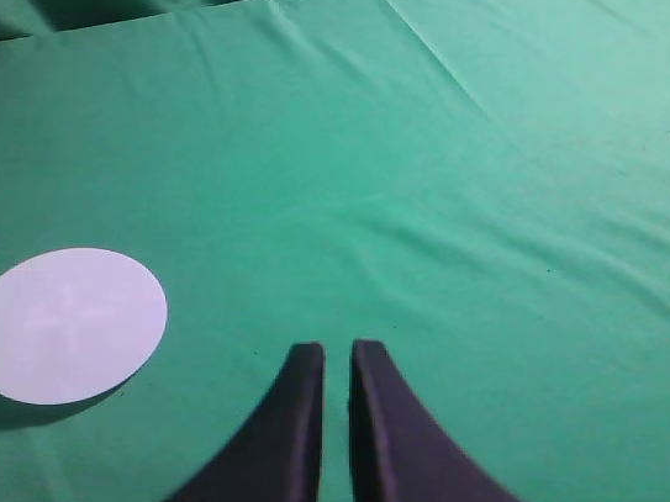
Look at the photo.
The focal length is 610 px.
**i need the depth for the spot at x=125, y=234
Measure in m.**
0.452 meters.

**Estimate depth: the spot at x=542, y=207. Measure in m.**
0.466 meters.

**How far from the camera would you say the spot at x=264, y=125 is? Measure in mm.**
540 millimeters.

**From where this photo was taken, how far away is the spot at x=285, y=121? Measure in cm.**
54.3 centimeters.

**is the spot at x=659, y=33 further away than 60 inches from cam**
No.

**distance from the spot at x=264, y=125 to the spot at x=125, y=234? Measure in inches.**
6.4 inches.

